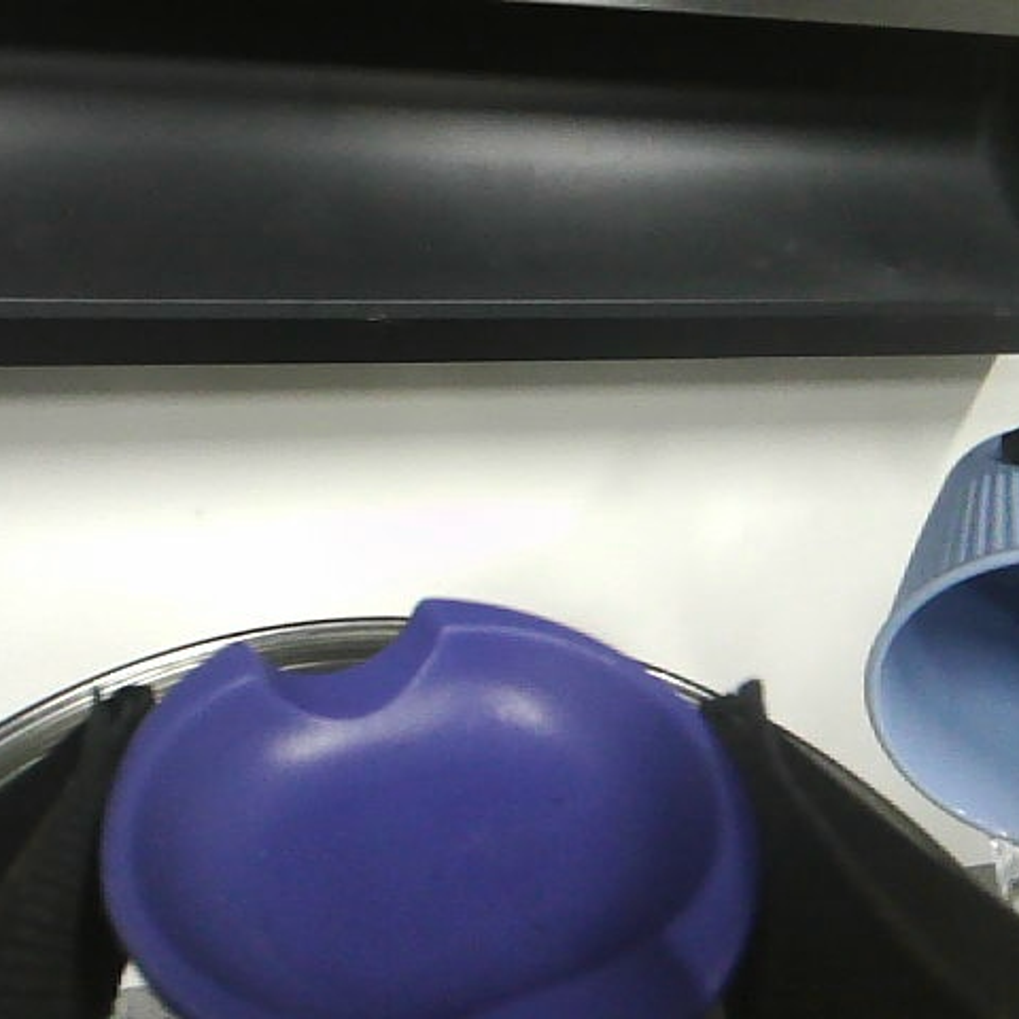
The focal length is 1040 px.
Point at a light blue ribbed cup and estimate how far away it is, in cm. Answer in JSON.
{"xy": [1007, 637], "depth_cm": 28.6}
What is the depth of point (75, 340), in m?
0.337
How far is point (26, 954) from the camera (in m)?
0.064
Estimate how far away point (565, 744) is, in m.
0.090
